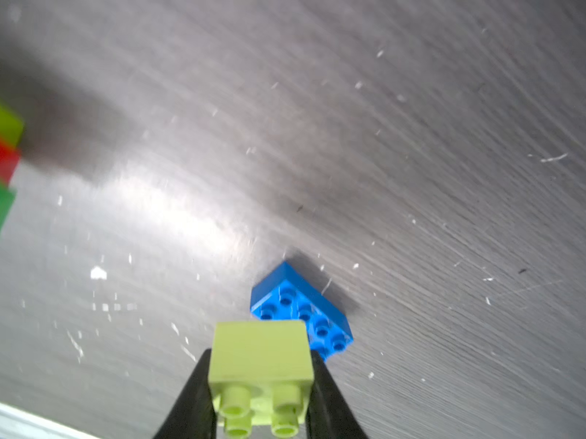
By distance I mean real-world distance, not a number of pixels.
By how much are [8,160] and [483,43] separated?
219 mm

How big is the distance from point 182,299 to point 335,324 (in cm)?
10.5

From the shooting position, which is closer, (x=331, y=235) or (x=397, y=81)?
(x=397, y=81)

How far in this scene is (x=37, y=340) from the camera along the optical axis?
176mm

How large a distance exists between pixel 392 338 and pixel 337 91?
0.17 meters

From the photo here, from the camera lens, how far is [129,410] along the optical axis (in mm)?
214

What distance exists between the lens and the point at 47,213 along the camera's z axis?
13.6cm

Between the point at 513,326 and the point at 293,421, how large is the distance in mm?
194

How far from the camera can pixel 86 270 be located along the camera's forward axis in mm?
153

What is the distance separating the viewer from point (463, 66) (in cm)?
12.3

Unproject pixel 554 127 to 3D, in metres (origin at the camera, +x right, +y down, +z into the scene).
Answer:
(0.129, -0.043, 0.138)

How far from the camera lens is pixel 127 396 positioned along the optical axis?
8.12 inches

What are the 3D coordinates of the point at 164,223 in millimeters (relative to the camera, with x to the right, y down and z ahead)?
(-79, 2, 143)

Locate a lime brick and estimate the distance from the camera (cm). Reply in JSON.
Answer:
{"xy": [260, 341], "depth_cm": 8.5}

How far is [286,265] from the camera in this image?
0.16 meters

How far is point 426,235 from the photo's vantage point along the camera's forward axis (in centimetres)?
15.9

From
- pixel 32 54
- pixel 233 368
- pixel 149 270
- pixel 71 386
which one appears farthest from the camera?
pixel 71 386

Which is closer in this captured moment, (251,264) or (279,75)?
(279,75)
